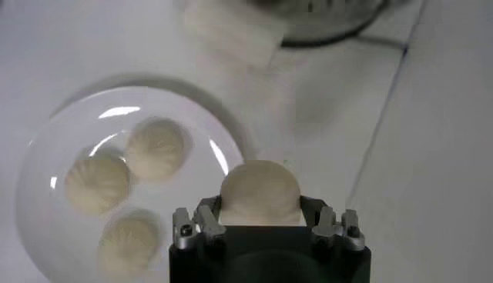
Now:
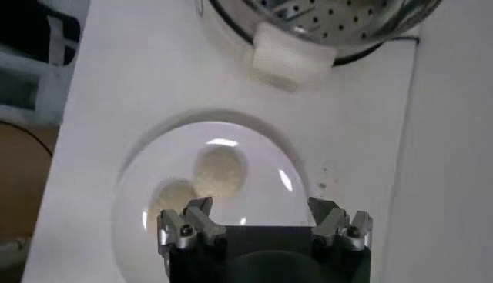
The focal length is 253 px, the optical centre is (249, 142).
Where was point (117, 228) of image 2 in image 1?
[27, 181]
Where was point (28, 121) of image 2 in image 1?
out of view
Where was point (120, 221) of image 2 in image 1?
[32, 175]
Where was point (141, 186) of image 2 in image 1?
[66, 146]
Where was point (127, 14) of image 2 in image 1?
out of view
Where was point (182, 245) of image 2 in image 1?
on the gripper
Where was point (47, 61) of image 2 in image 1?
out of view
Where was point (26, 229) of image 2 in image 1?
out of view
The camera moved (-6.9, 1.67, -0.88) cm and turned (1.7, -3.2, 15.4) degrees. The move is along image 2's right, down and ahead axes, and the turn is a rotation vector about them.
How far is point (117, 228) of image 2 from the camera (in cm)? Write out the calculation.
In image 1: (27, 181)
Lens distortion: small
With the camera's turn undone = (27, 181) rotated by (-1.7, 3.2, -15.4) degrees = (67, 241)
Disparity in x = 67 - 117 = -50 px
Pixels from centre = 67 - 249 = -182 px
Depth = (focal length × move right - pixels from centre × move ahead) / disparity = (253 × (-6.9) - (-182) × (-0.88)) / (-50) = (-1745.7 - 160.16) / (-50) = -1905.86 / (-50) = 38.1 cm
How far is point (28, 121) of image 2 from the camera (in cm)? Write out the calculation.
In image 1: out of view, so can't triangulate
Depth ≈ 85.1 cm
